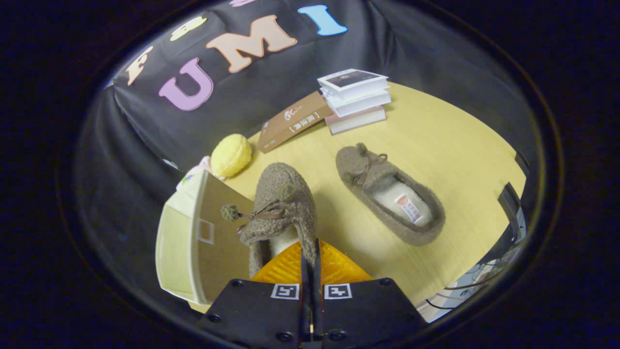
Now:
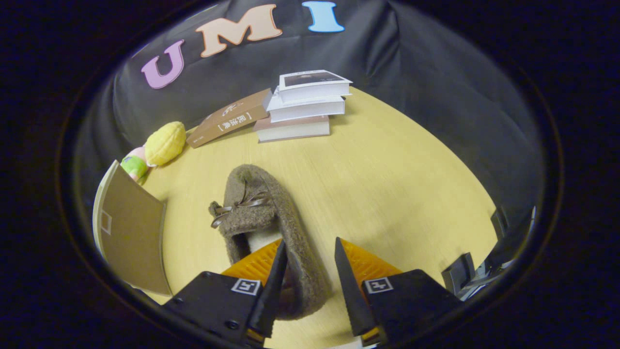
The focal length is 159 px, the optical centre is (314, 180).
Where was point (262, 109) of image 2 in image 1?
[328, 108]
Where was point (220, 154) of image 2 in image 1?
[300, 150]
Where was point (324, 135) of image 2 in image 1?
[382, 120]
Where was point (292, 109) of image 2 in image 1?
[353, 104]
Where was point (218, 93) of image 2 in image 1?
[260, 105]
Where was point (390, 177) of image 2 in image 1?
[441, 141]
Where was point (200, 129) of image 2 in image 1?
[268, 135]
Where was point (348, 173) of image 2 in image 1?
[414, 143]
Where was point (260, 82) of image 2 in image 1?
[300, 87]
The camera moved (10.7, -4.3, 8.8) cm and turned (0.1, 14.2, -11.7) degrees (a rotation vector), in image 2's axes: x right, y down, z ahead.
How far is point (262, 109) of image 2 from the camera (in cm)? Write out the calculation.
Match in image 1: (328, 108)
Lens distortion: too large to triangulate
Depth by eye: about 33.5 cm
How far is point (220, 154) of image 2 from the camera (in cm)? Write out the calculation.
Match in image 1: (300, 150)
Lens distortion: too large to triangulate
Depth by eye: about 34.5 cm
